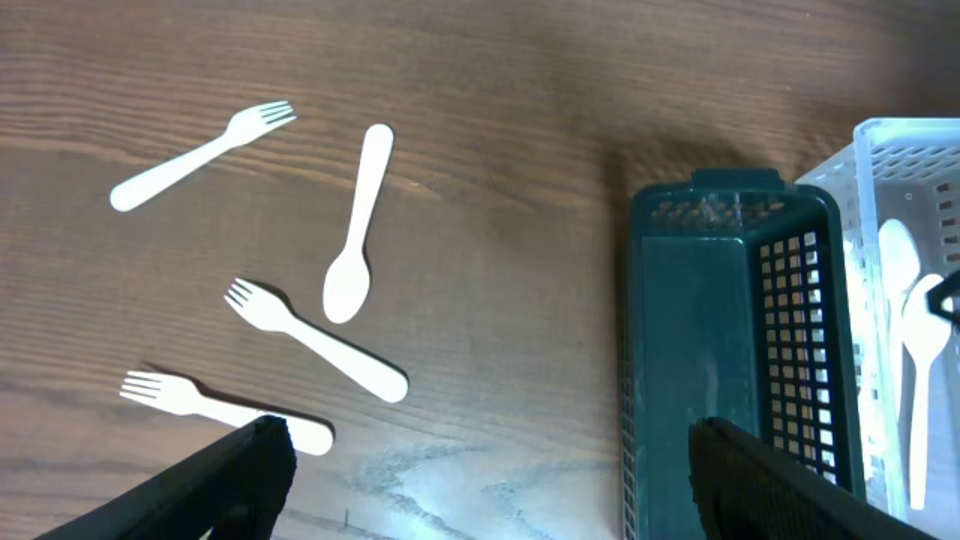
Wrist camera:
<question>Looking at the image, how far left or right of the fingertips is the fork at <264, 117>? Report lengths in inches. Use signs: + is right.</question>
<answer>-7.1</answer>
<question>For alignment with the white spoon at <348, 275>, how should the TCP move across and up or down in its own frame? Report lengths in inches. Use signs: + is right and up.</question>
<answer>[-4.1, -3.8]</answer>
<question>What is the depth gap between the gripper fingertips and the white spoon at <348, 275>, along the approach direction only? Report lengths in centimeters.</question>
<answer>26.7</answer>
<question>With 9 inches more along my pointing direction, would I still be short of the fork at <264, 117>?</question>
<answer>yes</answer>
